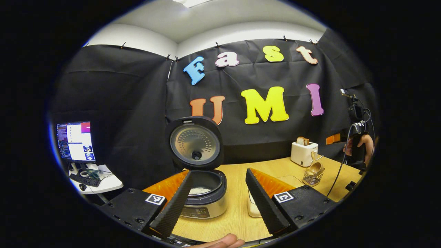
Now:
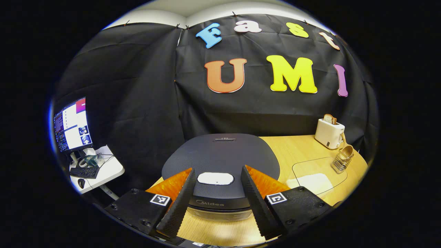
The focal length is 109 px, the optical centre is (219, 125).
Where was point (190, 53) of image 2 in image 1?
[178, 89]
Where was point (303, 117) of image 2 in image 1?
[276, 143]
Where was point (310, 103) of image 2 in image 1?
[282, 130]
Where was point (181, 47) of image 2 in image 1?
[171, 81]
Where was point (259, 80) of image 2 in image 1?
[235, 115]
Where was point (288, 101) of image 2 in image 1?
[261, 131]
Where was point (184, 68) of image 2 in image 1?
[172, 104]
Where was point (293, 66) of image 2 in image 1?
[264, 98]
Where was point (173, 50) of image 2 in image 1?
[164, 83]
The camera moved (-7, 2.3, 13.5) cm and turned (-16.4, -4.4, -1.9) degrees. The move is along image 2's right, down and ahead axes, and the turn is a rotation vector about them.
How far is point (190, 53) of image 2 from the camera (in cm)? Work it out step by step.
Match in image 1: (178, 89)
Lens distortion: too large to triangulate
Depth ~ 69.3 cm
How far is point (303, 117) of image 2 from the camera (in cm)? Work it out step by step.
Match in image 1: (276, 143)
Lens distortion: too large to triangulate
Depth ~ 55.3 cm
